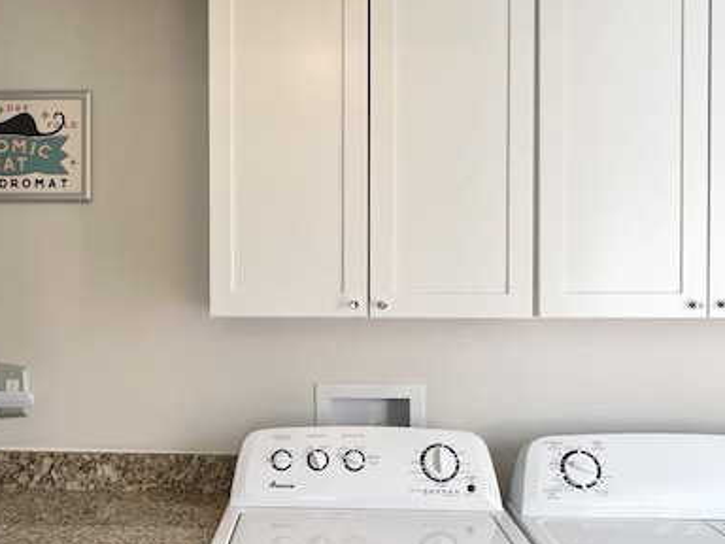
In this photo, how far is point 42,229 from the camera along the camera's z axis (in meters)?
1.96

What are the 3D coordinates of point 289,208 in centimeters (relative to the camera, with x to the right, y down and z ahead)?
(-18, -15, 171)

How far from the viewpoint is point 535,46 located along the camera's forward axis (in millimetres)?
1749

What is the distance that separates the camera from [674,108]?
1.76 meters

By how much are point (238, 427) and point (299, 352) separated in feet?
0.91

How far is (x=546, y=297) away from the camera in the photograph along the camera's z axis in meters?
1.75

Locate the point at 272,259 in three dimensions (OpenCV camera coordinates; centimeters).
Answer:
(-22, -3, 171)

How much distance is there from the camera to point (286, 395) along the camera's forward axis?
2011mm

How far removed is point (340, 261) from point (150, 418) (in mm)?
762

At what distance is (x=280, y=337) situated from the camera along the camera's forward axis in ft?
6.59

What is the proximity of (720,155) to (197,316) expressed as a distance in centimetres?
137

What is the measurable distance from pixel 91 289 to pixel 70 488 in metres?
0.57

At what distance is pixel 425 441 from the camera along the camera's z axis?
1.85 metres

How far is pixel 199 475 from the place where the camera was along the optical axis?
1.97 m

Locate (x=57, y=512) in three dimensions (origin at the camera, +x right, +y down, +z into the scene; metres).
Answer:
(-0.79, 0.62, 1.75)

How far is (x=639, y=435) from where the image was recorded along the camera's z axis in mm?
1917

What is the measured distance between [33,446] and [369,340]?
1.02 meters

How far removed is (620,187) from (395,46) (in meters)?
0.62
